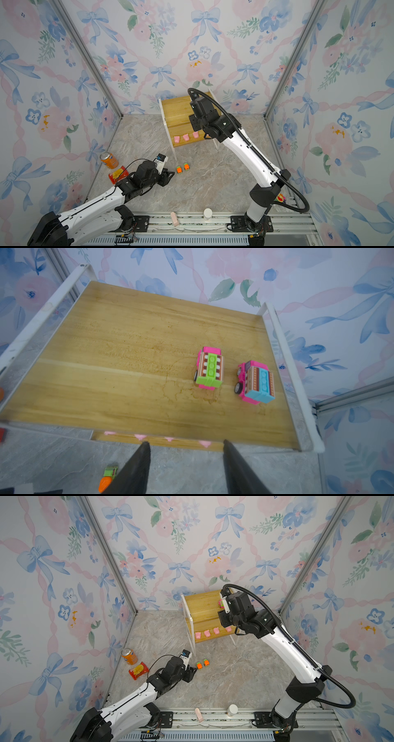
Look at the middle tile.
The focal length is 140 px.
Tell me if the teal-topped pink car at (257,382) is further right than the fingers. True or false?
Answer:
True
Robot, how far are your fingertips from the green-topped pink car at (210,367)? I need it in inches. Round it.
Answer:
Roughly 3 inches
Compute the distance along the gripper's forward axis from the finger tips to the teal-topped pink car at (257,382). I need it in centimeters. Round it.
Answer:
Roughly 6 centimeters
